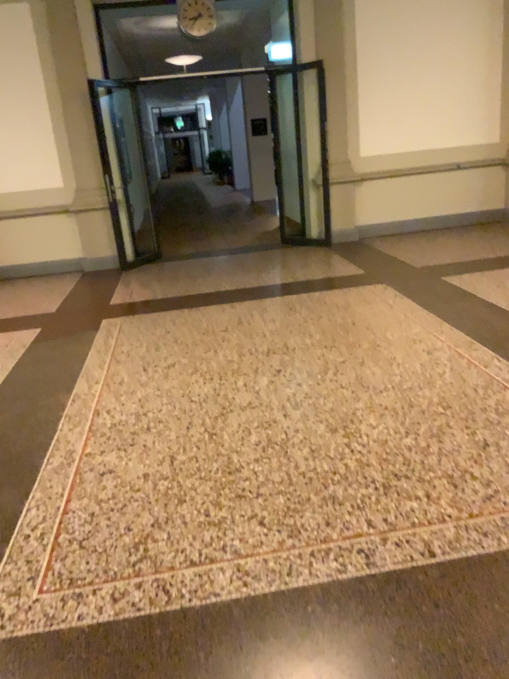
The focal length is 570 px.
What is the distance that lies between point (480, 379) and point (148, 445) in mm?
1932

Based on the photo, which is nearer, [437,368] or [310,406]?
[310,406]

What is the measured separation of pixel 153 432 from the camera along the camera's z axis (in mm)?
3062

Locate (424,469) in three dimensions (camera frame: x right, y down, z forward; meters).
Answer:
(0.75, 0.60, 2.49)

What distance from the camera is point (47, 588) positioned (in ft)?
6.59

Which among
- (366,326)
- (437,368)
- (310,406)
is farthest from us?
(366,326)

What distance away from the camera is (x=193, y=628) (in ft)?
5.85

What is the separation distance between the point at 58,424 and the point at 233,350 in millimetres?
1358

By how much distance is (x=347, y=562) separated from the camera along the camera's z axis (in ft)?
6.56

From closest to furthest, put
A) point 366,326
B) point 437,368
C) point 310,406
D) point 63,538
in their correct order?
point 63,538, point 310,406, point 437,368, point 366,326

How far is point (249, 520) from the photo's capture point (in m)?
2.28

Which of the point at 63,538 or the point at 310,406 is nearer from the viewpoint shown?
the point at 63,538

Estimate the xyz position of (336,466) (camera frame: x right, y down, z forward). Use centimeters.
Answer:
(38, 61, 257)

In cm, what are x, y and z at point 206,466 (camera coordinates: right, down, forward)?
(-22, 64, 268)

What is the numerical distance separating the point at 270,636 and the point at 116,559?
0.69m

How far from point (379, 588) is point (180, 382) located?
81.8 inches

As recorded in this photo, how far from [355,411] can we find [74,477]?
1.48 meters

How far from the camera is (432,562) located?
77.2 inches

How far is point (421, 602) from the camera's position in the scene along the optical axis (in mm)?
1803

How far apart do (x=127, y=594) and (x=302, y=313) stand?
3161mm

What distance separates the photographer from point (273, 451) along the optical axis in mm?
2756

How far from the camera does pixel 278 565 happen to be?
6.62 ft

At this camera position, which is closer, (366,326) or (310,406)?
(310,406)
